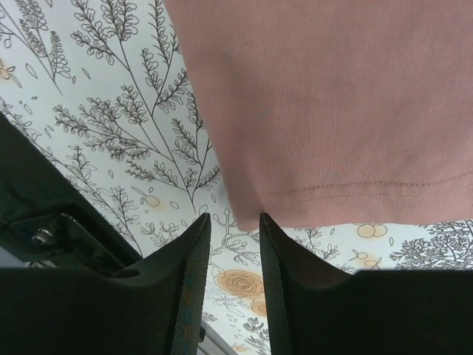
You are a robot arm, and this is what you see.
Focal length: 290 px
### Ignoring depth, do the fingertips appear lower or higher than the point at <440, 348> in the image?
higher

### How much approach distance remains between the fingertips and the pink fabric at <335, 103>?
about 0.6 in

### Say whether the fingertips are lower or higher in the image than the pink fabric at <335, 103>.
lower

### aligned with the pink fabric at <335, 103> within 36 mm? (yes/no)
no

